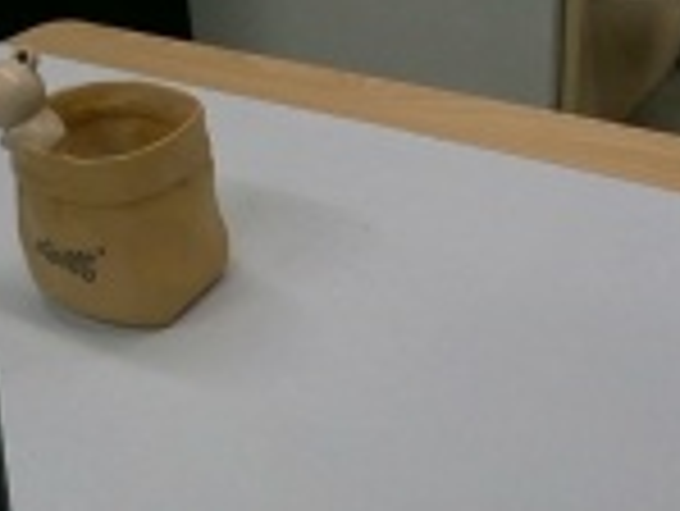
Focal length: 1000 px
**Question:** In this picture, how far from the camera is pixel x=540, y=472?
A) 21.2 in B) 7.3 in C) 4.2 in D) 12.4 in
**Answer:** D

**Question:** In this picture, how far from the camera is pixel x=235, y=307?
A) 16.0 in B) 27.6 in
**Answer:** A

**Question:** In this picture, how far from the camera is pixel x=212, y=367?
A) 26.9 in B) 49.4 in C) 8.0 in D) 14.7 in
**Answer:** D

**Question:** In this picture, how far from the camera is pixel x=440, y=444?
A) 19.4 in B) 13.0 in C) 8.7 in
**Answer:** B

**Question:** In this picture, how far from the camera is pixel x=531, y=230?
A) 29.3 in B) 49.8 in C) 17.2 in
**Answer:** C

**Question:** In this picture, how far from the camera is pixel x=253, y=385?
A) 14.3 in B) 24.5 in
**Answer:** A

